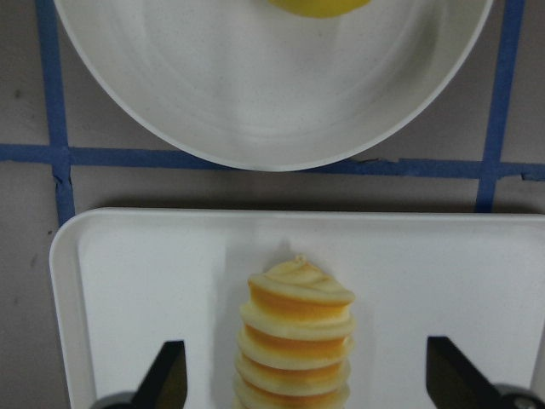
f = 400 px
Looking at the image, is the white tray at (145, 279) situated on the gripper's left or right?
Left for the white tray at (145, 279).

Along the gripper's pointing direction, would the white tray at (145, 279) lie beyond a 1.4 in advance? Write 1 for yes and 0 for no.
1

